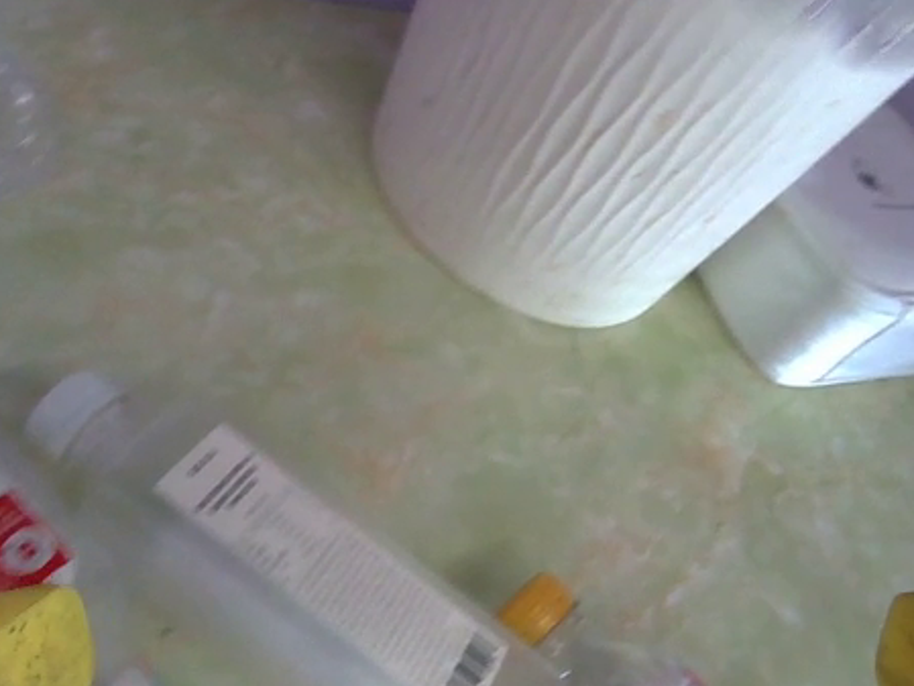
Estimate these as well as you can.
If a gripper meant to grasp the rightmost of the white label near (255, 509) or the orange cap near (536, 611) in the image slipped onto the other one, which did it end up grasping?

The white label.

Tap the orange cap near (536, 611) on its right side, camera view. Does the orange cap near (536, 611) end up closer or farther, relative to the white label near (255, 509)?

Closer.

